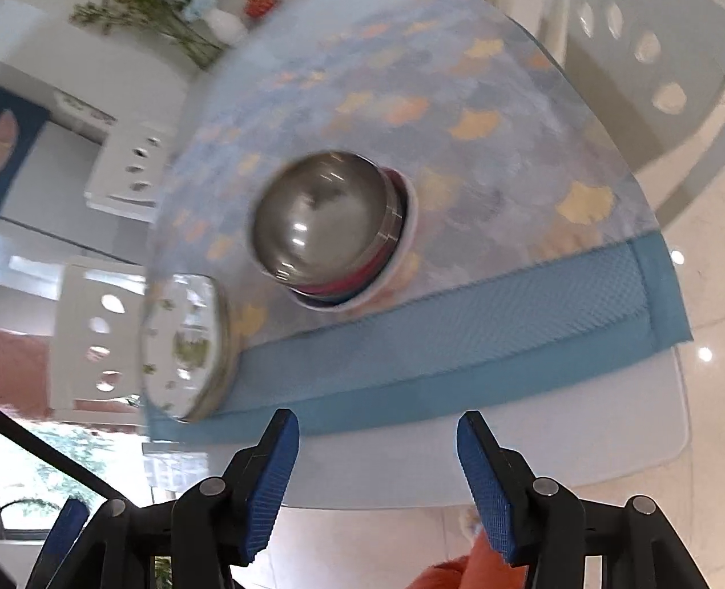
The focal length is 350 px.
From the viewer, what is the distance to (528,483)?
0.071 metres

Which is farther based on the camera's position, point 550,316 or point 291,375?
point 291,375

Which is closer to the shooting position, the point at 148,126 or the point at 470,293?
the point at 470,293

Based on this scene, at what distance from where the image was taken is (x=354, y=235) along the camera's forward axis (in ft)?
0.875

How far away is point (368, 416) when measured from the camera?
0.311 m

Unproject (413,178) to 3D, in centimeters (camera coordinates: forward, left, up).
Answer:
(35.4, -5.2, 12.3)

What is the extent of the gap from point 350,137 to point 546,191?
253mm

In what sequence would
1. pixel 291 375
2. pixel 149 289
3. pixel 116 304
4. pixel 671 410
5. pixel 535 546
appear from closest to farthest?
pixel 535 546
pixel 671 410
pixel 291 375
pixel 149 289
pixel 116 304

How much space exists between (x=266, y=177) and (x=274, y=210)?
9.15 inches

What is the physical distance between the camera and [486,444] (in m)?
0.088

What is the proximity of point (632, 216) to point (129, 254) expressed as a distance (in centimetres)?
149.4

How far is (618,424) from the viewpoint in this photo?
20.5 centimetres

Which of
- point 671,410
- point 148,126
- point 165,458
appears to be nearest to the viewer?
point 671,410

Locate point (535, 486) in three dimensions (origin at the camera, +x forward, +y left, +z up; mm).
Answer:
(68, -42, -45)

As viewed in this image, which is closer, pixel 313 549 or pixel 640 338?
pixel 640 338

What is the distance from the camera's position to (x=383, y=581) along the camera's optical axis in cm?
93.4

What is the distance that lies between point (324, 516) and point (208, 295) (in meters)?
1.087

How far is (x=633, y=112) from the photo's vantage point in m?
0.276

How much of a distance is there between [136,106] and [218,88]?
1.060 ft

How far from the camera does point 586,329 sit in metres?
0.236

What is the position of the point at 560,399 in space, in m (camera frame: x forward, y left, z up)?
(0.235, -0.155, -0.079)

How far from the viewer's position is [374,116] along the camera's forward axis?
1.352ft

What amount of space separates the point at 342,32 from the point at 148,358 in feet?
2.165
